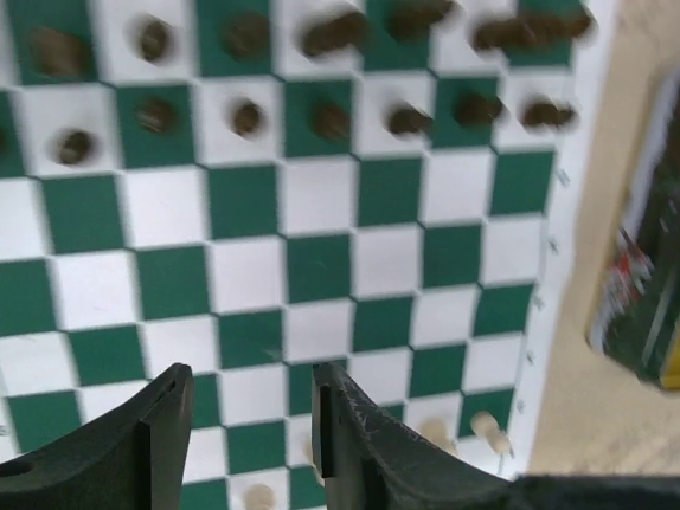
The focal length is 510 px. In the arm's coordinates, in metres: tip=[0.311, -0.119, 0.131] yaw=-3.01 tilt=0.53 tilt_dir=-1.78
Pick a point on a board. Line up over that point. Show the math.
Board: pixel (248, 257)
Where the gripper would land: (225, 264)
Gap right in the picture: about 0.012 m
Gap up in the picture: about 0.004 m
Picture right, in the arm's axes = (cos(yaw), sin(yaw)) = (cos(-3.01), sin(-3.01)) = (-0.991, -0.131)
Picture up, in the arm's axes = (-sin(yaw), cos(yaw)) = (0.131, -0.991)
Move = gap right * picture right + gap up * picture up = 0.012 * (-0.991, -0.131) + 0.004 * (0.131, -0.991) = (-0.011, -0.006) m
New position = tip + move = (0.311, -0.119) + (-0.011, -0.006) = (0.300, -0.125) m
Length of the move = sqrt((-0.011)^2 + (-0.006)^2) = 0.013 m
Lined up before the move (within 0.02 m)? 0.013 < 0.02, so yes
